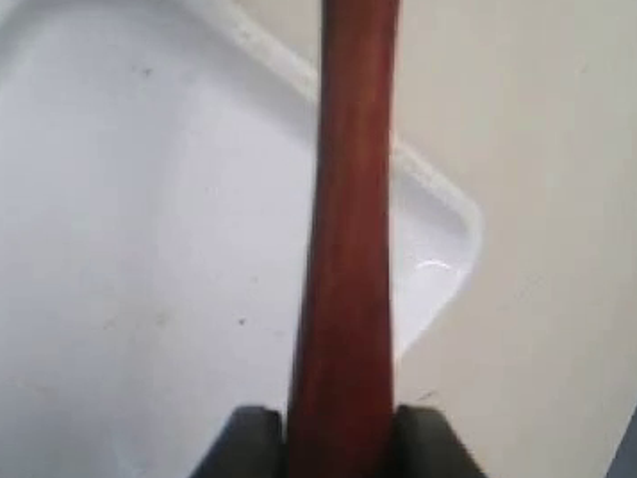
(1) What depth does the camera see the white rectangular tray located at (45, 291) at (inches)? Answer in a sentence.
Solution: The white rectangular tray located at (45, 291) lies at roughly 8.6 inches from the camera.
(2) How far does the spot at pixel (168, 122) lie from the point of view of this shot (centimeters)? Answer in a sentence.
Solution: Relative to the camera, the spot at pixel (168, 122) sits at a depth of 21.1 centimeters.
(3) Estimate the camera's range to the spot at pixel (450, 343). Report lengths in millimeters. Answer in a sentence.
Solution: The camera sees the spot at pixel (450, 343) at a depth of 348 millimeters.
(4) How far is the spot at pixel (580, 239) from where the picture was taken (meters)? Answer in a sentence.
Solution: From the lens, the spot at pixel (580, 239) is about 0.359 meters away.
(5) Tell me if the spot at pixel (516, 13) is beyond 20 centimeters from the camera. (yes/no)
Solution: Yes
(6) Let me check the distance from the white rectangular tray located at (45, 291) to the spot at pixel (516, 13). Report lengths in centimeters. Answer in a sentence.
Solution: The white rectangular tray located at (45, 291) and the spot at pixel (516, 13) are 15.5 centimeters apart.
